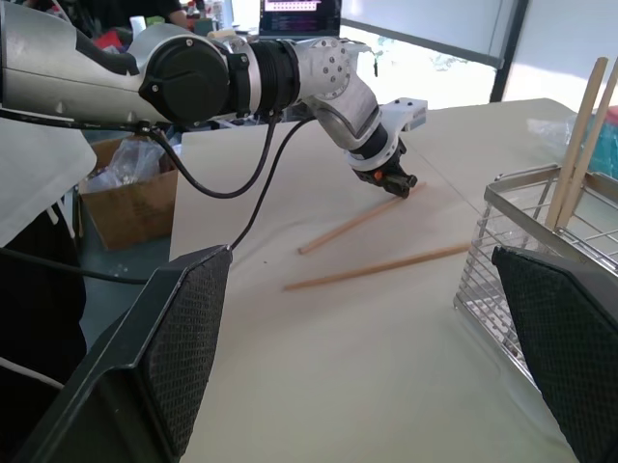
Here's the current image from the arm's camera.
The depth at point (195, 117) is 0.298 m.
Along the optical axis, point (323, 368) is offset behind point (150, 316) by 0.259 m.
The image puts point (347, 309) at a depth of 0.373 m.
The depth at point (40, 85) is 0.243 m.
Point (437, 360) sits 0.326 m from the camera.
